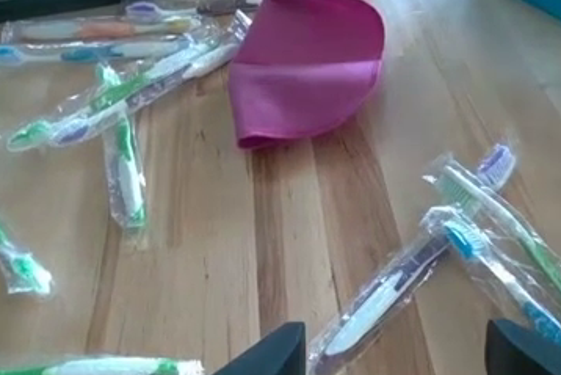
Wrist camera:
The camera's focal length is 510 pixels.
Prompt: Determine whether the gripper is lined up with the blue-bristled toothbrush located at <466, 236> to a tolerance of 4 cm.
Response: No

Prompt: Suppose you drive the end effector forward by 7 cm. Would you still come up short of the blue-bristled toothbrush located at <466, 236>?
Response: Yes

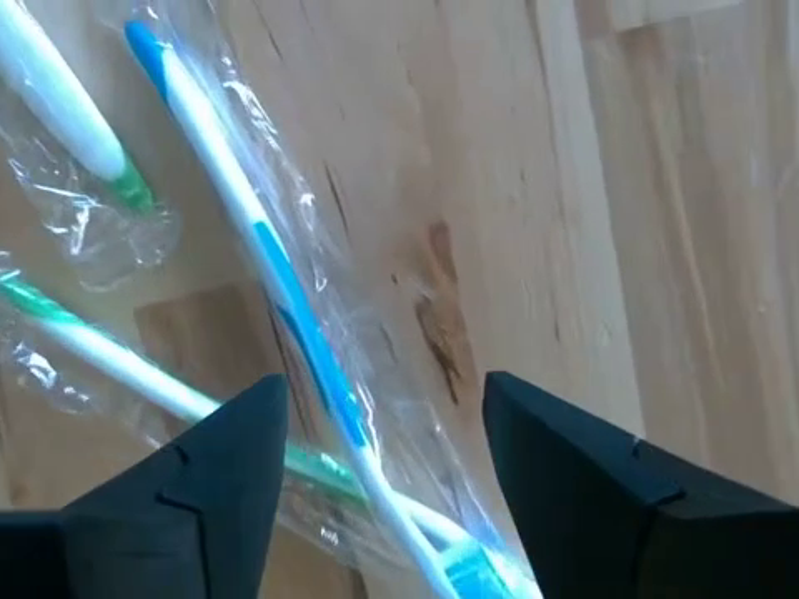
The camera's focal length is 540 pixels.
Prompt: Suppose you drive the end effector forward by 2 cm. Would you still come up short of the toothbrush located at <5, 32>?
Response: Yes

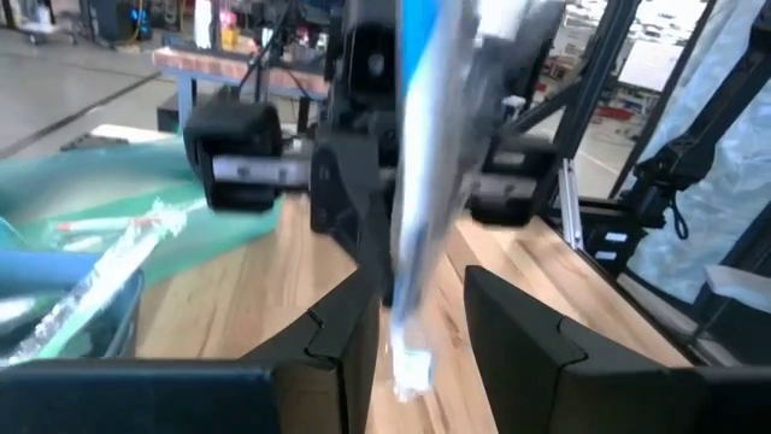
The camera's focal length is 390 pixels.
Prompt: Suppose you drive the end effector forward by 9 cm. Would you still come up short of the grey bin located at <36, 271>?
Response: Yes

